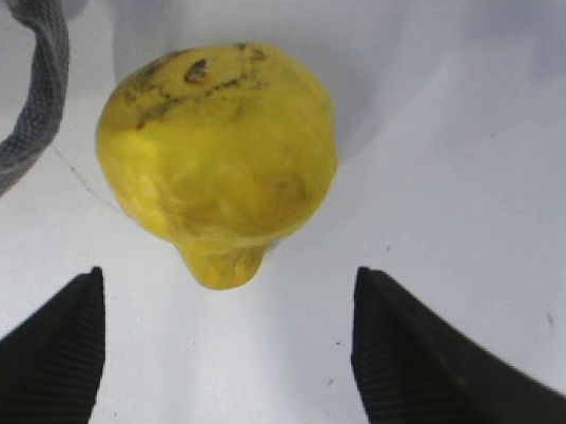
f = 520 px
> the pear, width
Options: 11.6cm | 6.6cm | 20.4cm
6.6cm
